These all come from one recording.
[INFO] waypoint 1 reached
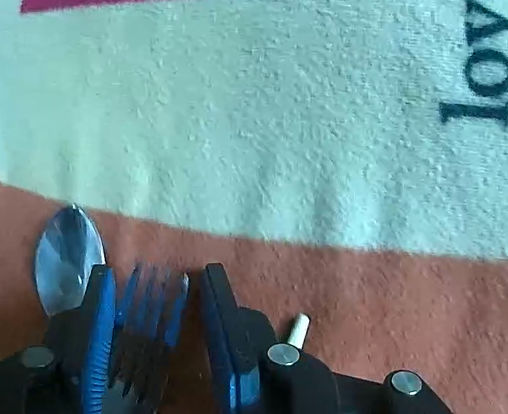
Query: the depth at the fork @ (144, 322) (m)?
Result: 0.117 meters
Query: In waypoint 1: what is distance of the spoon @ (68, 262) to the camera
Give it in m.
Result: 0.127 meters
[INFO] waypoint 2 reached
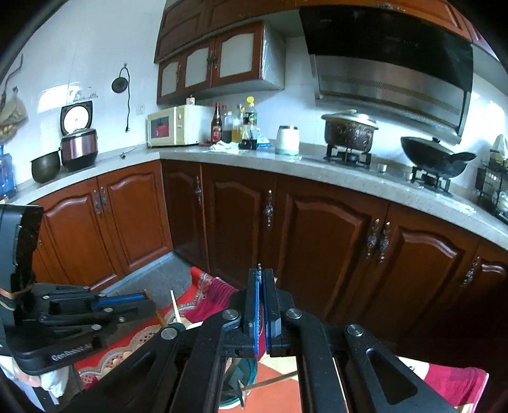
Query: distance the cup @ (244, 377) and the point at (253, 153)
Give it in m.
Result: 0.777 meters
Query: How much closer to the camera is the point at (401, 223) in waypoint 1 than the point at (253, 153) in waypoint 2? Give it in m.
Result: 0.672 meters
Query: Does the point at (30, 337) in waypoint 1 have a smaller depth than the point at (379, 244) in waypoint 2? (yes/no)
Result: Yes
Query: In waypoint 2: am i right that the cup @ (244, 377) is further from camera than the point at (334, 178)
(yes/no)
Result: No
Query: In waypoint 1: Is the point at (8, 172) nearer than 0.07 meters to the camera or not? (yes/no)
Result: No
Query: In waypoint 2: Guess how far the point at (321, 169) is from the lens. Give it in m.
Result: 0.566 meters
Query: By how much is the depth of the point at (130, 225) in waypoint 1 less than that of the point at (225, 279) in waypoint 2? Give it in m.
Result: 0.969 meters
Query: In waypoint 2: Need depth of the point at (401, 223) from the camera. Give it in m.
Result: 0.488 meters
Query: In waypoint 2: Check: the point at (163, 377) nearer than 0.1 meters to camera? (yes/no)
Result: Yes
